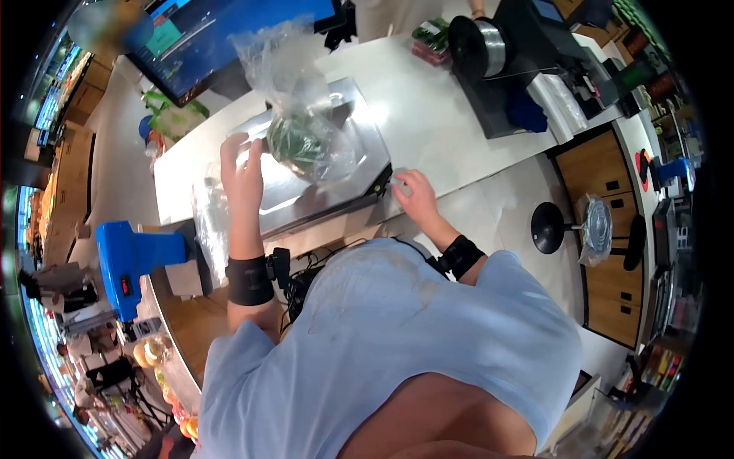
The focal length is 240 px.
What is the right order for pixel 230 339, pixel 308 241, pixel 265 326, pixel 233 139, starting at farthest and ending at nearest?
pixel 308 241, pixel 265 326, pixel 233 139, pixel 230 339

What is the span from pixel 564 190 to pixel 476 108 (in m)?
1.50

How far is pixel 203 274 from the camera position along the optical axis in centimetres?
64.0

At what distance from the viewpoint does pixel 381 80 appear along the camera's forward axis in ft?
2.26

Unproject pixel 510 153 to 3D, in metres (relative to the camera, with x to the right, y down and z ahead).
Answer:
(0.487, -0.223, 0.589)

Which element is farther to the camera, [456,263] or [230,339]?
[456,263]

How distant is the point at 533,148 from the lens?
58.3 centimetres

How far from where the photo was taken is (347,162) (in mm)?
403

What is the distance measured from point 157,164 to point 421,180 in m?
1.03

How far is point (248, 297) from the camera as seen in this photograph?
0.34 meters

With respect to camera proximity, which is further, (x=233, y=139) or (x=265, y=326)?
(x=265, y=326)

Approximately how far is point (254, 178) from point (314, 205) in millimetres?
189

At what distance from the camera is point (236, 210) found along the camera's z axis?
12.30 inches

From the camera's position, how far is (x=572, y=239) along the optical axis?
1.20 metres

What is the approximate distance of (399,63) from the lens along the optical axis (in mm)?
665

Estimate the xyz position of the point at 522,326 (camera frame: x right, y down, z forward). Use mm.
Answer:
(173, 104, 178)

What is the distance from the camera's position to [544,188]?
1.28 m

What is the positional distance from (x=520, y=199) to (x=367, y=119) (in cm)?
126.4

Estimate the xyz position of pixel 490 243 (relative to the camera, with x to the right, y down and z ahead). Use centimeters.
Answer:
(89.9, 12.3, 135.6)

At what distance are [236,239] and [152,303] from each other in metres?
0.66

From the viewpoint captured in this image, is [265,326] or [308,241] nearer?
[265,326]

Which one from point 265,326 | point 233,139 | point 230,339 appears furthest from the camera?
point 265,326

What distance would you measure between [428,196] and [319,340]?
35.9cm
